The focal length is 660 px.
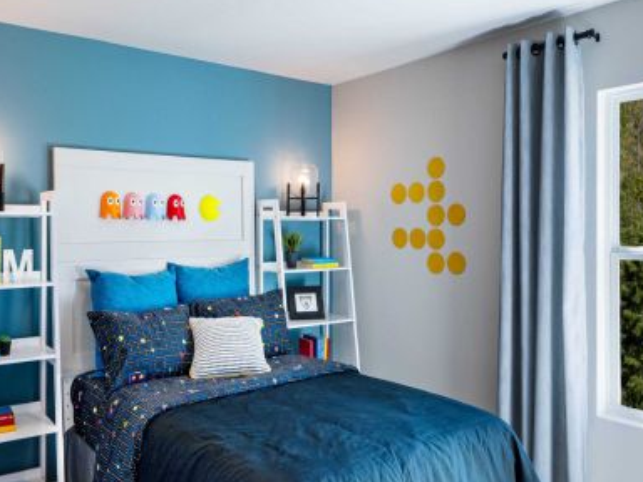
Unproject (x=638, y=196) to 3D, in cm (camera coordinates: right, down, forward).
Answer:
(148, -18, 353)

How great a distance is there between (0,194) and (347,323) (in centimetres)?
248

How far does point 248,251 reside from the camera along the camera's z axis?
426 centimetres

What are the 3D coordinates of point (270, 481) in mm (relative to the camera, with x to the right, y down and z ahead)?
(-153, 732, 1925)

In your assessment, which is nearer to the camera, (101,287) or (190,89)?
(101,287)

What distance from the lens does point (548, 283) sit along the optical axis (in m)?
3.42

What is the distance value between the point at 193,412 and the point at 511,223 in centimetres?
194

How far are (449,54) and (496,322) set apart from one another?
1.58 metres

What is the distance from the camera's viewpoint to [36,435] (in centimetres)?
297

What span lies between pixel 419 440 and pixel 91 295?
6.46 feet

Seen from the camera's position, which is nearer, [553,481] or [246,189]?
[553,481]

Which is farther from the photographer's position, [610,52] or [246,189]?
[246,189]

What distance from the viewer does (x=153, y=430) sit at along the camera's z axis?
8.04 ft

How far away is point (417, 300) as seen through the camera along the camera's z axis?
14.0ft

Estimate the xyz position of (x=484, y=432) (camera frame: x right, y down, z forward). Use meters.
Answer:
(0.60, 0.72, 2.51)

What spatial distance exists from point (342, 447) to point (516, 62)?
7.70 ft

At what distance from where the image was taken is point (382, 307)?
14.7 feet

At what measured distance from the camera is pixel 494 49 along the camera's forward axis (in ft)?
13.0

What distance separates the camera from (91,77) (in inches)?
142

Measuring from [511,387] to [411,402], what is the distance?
3.25 ft

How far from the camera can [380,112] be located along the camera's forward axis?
458 centimetres
